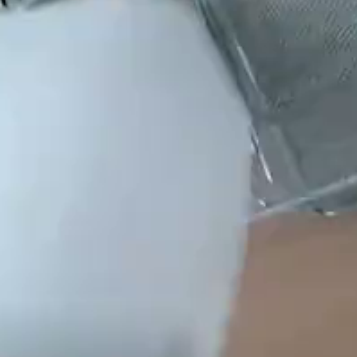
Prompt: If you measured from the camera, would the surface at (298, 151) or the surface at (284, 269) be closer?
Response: the surface at (298, 151)

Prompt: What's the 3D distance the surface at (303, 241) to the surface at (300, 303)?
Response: approximately 2.3 inches

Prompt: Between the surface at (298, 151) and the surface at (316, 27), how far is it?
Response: approximately 3.0 inches

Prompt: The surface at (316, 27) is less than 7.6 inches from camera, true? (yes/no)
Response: no

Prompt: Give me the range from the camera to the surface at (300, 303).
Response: approximately 24.3 inches

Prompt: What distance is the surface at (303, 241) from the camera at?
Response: approximately 23.8 inches

